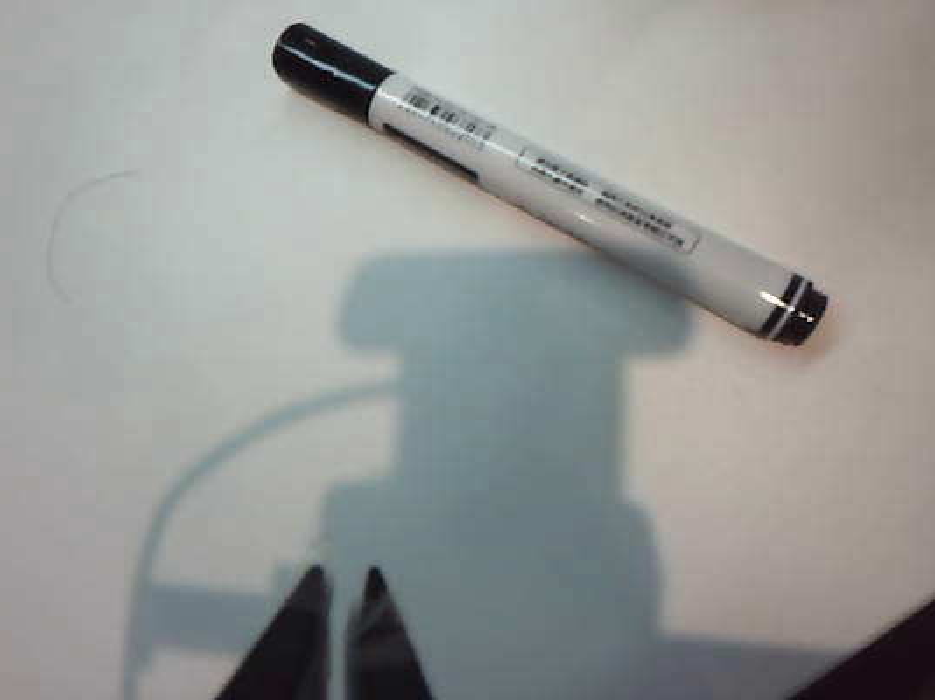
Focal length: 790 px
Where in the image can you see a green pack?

Not in the image

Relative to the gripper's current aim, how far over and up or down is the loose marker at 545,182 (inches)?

1.5 inches right, then 0.5 inches up

